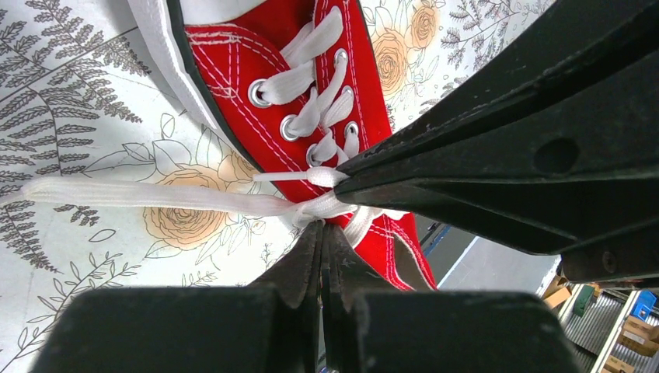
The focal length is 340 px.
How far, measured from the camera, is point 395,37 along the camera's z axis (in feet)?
0.690

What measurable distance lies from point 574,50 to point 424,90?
18.8 centimetres

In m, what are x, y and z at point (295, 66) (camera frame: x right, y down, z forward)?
(-0.013, -0.045, 0.122)

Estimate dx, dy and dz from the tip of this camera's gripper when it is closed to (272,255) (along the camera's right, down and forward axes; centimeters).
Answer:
(-3.3, 2.0, 5.0)

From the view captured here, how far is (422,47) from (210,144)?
16.1cm

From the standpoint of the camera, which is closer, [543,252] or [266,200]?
[543,252]

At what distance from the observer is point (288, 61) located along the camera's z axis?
0.394 ft

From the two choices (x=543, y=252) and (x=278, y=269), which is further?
(x=543, y=252)

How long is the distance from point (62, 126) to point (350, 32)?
116 mm

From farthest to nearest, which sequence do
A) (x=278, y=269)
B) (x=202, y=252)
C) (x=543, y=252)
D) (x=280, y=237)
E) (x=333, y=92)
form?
(x=280, y=237)
(x=202, y=252)
(x=333, y=92)
(x=543, y=252)
(x=278, y=269)

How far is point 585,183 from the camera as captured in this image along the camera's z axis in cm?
9.3

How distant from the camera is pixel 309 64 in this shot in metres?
0.128

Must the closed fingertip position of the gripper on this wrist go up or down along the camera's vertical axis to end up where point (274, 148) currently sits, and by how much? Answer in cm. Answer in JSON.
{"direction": "up", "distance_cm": 3.4}

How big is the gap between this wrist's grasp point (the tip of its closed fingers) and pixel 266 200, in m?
0.031

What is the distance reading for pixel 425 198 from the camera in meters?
0.113

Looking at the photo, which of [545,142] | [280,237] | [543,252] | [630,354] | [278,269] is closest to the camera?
[545,142]

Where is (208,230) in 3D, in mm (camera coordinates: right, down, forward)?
(-62, 20, 168)

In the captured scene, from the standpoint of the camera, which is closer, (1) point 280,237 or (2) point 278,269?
(2) point 278,269

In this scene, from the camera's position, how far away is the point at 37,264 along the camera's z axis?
126 millimetres

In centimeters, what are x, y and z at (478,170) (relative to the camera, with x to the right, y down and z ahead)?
(3.6, -0.5, 8.1)

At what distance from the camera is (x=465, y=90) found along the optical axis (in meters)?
0.089

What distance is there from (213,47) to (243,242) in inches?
4.29

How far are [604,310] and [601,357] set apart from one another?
1.682 ft

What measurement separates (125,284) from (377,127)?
0.466 feet

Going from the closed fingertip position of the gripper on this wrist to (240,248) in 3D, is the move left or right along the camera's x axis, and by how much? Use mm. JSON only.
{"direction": "left", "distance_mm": 48}

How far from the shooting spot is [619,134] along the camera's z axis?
0.056 meters

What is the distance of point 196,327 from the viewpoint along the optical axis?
0.031 m
